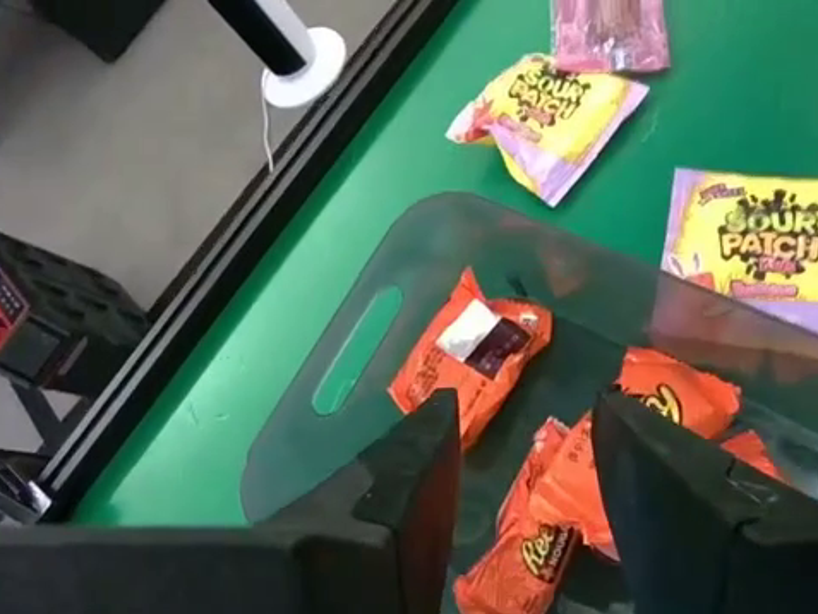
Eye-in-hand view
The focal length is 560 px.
1. To keep a tool well away from the Sour Patch packet at column 770, row 237, on which side of the orange packet at column 484, row 335 should it wait, right or left in the image?
A) right
B) left
B
2. If the robot pushed the orange packet at column 484, row 335 sideways toward the Sour Patch packet at column 770, row 237, would it push to the right or left, as seen by the camera?
A) left
B) right
B
